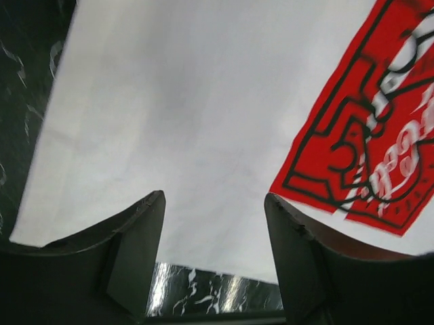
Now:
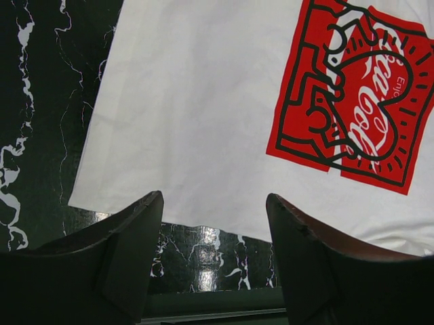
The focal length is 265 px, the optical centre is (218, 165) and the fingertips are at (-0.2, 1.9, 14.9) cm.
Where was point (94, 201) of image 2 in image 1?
[46, 236]
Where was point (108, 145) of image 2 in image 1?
[66, 170]
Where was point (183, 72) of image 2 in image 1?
[180, 85]
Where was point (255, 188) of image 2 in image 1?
[248, 229]
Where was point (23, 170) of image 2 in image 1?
out of view
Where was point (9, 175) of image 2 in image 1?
out of view
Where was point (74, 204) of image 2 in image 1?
[17, 240]
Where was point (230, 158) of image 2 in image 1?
[225, 196]
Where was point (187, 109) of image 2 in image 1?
[180, 133]
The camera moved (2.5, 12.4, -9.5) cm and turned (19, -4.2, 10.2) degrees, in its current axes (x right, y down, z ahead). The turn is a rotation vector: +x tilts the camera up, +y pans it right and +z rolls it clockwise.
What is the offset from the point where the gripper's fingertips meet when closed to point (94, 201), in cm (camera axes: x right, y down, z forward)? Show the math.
In image 1: (46, 236)
Lens distortion: small
Corrected for the turn = (46, 236) rotated by (-19, 4.2, -10.2) degrees = (70, 371)
Shift in y = 371 - 201 = 170 px
Pixels from centre = 371 - 165 = 206 px
Depth = (focal length * move down - pixels from centre * move ahead) / shift = (265 * 12.4 - 206 * (-9.5)) / 170 = (3286 - (-1957)) / 170 = 5243 / 170 = 30.8 cm
Right of the camera = (x - centre x) * depth / focal length = (94 - 218) * 30.8 / 265 = -14.4 cm
Down from the camera = (y - centre y) * depth / focal length = (201 - 165) * 30.8 / 265 = 4.2 cm
Offset = (right, down, depth) - fingertips = (-14.4, 4.2, 30.8) - (-0.2, 1.9, 14.9) = (-14.2, 2.3, 15.9) cm
Between the fingers? no
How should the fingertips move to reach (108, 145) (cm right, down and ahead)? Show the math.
In image 1: (66, 170)
Lens distortion: small
Corrected for the turn = (66, 170) rotated by (-19, 4.2, -10.2) degrees = (91, 287)
Shift in y = 287 - 145 = 142 px
Pixels from centre = 287 - 165 = 122 px
Depth = (focal length * move down - pixels from centre * move ahead) / shift = (265 * 12.4 - 122 * (-9.5)) / 142 = (3286 - (-1159)) / 142 = 4445 / 142 = 31.3 cm
Right of the camera = (x - centre x) * depth / focal length = (108 - 218) * 31.3 / 265 = -13.0 cm
Down from the camera = (y - centre y) * depth / focal length = (145 - 165) * 31.3 / 265 = -2.4 cm
Offset = (right, down, depth) - fingertips = (-13.0, -2.4, 31.3) - (-0.2, 1.9, 14.9) = (-12.8, -4.3, 16.4) cm
Between the fingers? no
